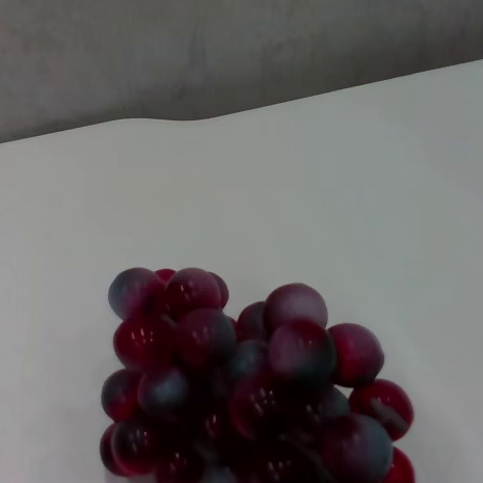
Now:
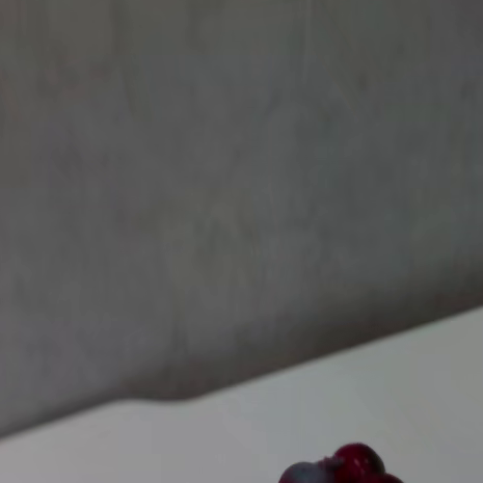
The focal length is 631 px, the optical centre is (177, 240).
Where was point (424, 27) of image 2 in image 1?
out of view
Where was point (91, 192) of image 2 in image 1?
out of view
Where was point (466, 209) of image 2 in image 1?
out of view
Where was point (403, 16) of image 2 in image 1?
out of view
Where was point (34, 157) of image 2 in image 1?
out of view
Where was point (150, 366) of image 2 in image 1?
[162, 81]
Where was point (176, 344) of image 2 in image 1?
[193, 57]
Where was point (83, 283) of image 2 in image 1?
out of view
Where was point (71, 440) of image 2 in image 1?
[72, 152]
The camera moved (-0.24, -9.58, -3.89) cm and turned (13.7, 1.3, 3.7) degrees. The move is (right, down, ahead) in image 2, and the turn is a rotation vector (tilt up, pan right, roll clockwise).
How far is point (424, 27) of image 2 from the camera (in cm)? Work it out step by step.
Match in image 1: out of view, so can't triangulate
Estimated depth: about 42.7 cm
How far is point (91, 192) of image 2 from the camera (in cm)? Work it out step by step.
Match in image 1: out of view, so can't triangulate
Estimated depth: about 40.4 cm
